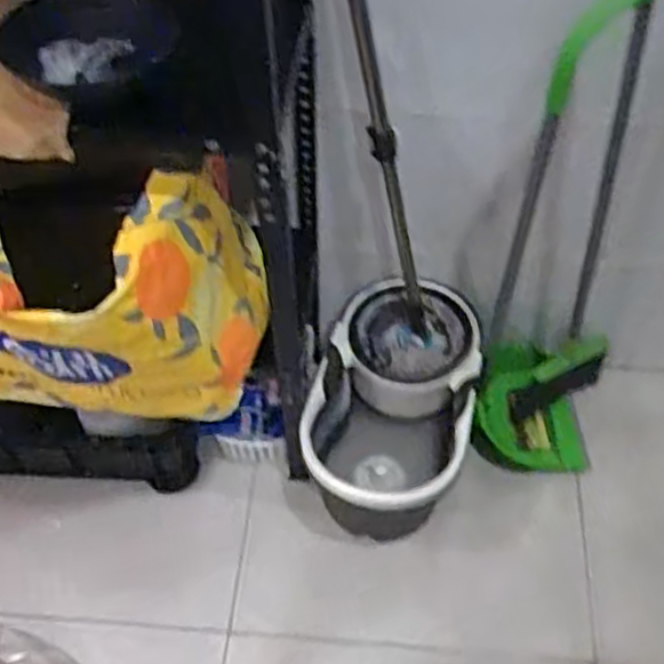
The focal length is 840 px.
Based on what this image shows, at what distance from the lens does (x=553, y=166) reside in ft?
3.842

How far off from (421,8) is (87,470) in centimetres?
97.7

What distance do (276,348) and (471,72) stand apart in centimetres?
57.5

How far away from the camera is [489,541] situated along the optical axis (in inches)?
57.68

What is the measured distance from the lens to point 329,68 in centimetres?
121.8

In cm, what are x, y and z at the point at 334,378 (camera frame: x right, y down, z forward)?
(0.4, 8.2, 146.3)

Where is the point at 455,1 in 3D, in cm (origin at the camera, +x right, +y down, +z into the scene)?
(17.1, -45.7, 116.6)

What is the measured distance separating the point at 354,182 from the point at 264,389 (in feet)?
1.294

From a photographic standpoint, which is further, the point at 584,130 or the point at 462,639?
the point at 462,639

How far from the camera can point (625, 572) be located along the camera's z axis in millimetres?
1376

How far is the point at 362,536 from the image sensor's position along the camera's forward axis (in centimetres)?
149.1

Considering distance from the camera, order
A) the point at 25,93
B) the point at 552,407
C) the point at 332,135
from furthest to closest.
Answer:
the point at 552,407 > the point at 332,135 > the point at 25,93

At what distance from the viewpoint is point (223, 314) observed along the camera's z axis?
114.4cm

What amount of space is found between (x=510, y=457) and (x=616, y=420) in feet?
0.702

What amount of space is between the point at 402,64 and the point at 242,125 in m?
0.325

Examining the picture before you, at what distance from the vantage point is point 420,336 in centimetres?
144.3

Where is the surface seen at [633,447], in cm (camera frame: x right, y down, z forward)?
(56.1, 21.5, 154.2)

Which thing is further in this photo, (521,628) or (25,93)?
(521,628)

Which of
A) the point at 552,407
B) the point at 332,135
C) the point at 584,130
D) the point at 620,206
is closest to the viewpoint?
the point at 584,130

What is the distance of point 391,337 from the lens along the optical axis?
1.428m

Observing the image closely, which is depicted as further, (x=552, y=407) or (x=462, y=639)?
(x=552, y=407)

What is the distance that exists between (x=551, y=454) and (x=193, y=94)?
97.4 centimetres

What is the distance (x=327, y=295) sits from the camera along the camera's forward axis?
5.093ft
